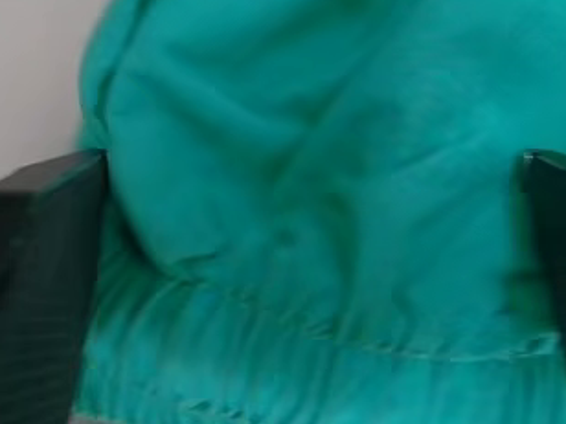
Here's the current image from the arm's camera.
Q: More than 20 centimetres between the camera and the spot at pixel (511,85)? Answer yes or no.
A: No
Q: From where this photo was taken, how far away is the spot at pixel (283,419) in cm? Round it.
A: Close to 9 centimetres.
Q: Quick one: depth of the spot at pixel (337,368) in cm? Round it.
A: It's about 9 centimetres away.
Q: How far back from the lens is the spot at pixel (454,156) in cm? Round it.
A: I'd say 10 centimetres.
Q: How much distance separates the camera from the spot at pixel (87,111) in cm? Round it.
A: Maybe 10 centimetres.
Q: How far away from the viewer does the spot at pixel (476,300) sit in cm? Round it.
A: Estimated at 10 centimetres.
